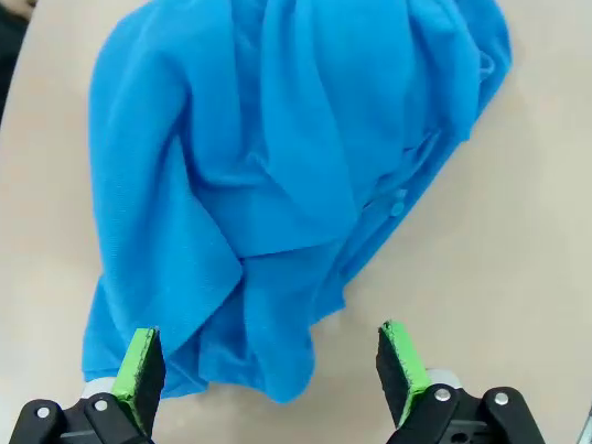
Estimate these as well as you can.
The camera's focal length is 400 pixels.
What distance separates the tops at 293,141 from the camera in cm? 16.5cm
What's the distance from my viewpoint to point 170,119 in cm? 15.9cm
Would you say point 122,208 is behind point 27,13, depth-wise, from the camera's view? no
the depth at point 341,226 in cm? 17.6cm
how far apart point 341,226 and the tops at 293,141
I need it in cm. 4.3cm
